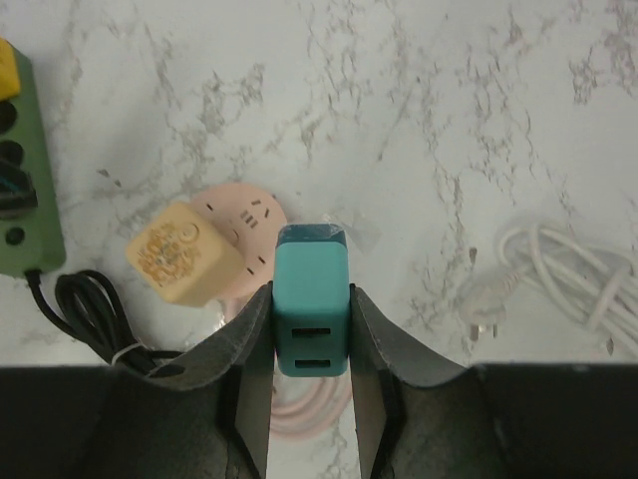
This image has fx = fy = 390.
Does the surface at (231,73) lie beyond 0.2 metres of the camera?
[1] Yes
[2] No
1
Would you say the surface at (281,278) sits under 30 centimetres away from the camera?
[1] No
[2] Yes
2
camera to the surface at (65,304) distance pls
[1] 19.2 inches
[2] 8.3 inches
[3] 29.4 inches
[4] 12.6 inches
4
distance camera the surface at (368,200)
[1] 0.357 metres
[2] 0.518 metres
1
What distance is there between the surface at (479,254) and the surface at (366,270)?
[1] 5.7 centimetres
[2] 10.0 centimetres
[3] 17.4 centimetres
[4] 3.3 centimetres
2
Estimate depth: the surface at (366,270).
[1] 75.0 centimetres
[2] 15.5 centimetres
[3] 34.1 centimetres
3
